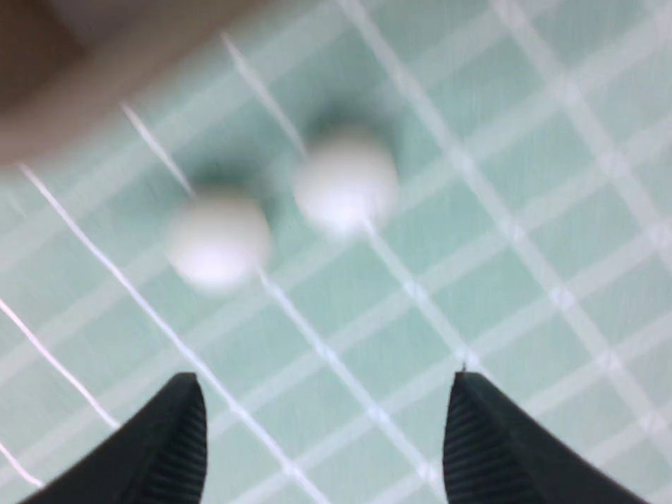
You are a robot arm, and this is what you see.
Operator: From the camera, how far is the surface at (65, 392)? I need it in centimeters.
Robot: It's 28.6 cm away.
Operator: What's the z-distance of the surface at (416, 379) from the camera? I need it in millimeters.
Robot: I'd estimate 290 mm.
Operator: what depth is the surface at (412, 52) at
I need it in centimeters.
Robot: Roughly 26.7 cm.
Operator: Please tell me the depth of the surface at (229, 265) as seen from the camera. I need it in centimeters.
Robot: About 24.8 cm.
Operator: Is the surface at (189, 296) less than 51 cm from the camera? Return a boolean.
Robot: True
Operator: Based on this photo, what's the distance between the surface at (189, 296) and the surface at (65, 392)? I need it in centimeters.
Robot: It comes to 7.3 cm.
